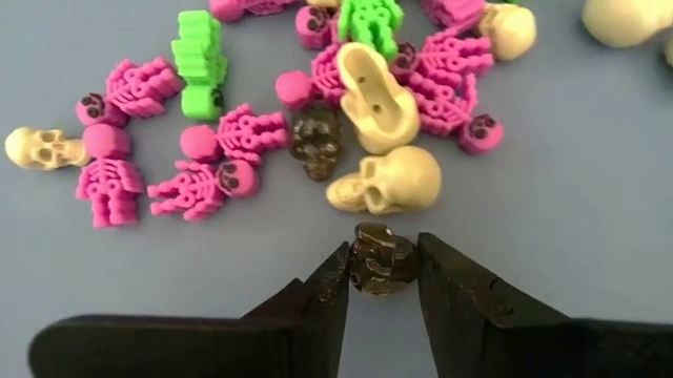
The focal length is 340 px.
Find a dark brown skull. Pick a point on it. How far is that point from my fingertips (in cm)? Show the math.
Where the fingertips would meet: at (371, 252), depth ≈ 11.0 cm
Dark brown skull: at (384, 247), depth ≈ 9.4 cm
Forward = object depth - fingertip depth = 9.4 - 11.0 = -1.6 cm
Right of the fingertips ≈ 0.2 cm
Down from the fingertips ≈ -0.4 cm
Total distance = √(forward² + right² + down²) = √((-1.6)² + 0.2² + (-0.4)²) = 1.7 cm
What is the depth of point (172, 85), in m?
0.118
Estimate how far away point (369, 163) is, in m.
0.102
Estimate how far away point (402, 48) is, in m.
0.110
